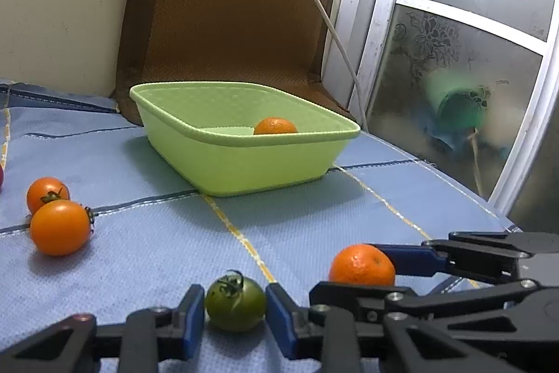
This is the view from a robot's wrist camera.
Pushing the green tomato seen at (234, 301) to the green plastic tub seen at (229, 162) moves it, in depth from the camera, farther
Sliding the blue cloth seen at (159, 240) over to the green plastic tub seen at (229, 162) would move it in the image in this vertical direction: up.
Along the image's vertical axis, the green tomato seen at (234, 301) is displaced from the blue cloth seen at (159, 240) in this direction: down.
